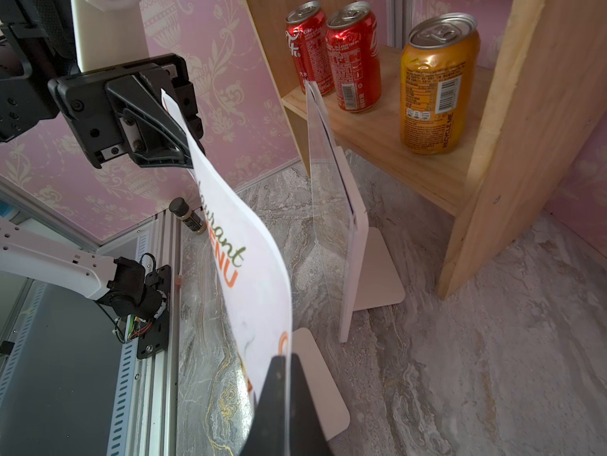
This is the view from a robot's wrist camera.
From where the picture was taken, the spot at pixel (348, 42) is about 31.9 centimeters away.
The Euclidean distance from the spot at pixel (300, 133) to the spot at pixel (40, 183) measures 68.5 centimeters.
In camera coordinates, the spot at pixel (419, 222) has a depth of 51.9 centimeters.
Looking through the camera, the spot at pixel (300, 133) is about 56.2 centimeters away.
